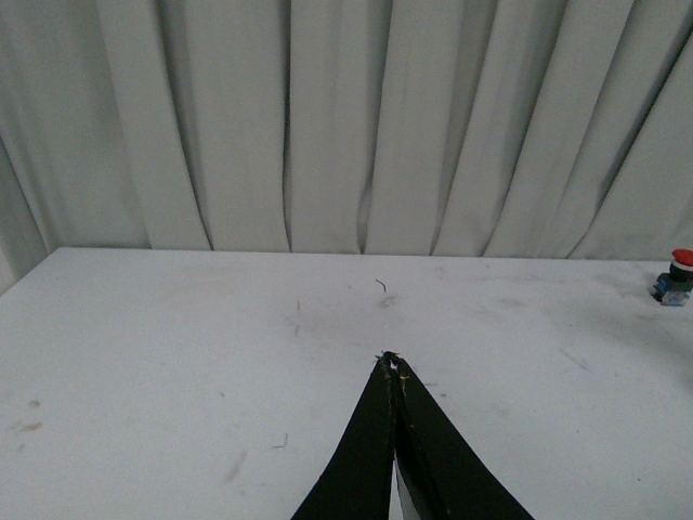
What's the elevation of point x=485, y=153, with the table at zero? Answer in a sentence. Measured up from the table, point x=485, y=153 is at 18.2cm.
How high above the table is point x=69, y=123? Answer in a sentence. Point x=69, y=123 is 20.4cm above the table.
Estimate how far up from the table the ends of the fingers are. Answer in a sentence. The tool tip's height over the table is 27.9cm.
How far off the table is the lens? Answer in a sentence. The lens's height over the table is 35.1cm.
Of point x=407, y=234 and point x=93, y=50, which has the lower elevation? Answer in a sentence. The one that's lower is point x=407, y=234.
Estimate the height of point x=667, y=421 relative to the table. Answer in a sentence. Point x=667, y=421 is 0.0cm above the table.
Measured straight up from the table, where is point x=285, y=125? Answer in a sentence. Point x=285, y=125 is 20.8cm above the table.
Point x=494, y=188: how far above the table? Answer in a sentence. Point x=494, y=188 is 12.9cm above the table.
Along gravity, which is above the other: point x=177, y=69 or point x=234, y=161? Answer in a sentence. The one that's higher is point x=177, y=69.
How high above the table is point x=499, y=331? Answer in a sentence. Relative to the table, the height of point x=499, y=331 is 0.0cm.
